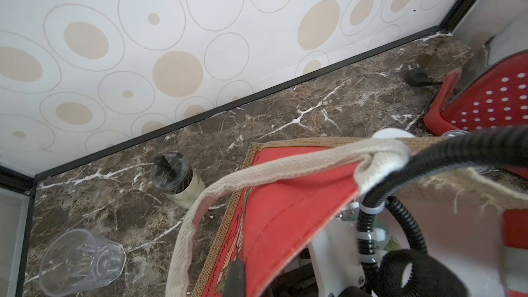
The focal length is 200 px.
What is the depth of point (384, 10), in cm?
50.1
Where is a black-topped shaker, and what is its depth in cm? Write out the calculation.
Pixel: (174, 178)
Edges: (164, 192), (188, 162)
Apparent size = sqrt((188 - 164)^2 + (192 - 162)^2) = 38 px
Physical size: about 5.6 cm
Depth = focal length * physical size / apparent size = 200 * 5.6 / 38 = 29.5 cm
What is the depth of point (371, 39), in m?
0.56
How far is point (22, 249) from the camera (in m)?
0.44
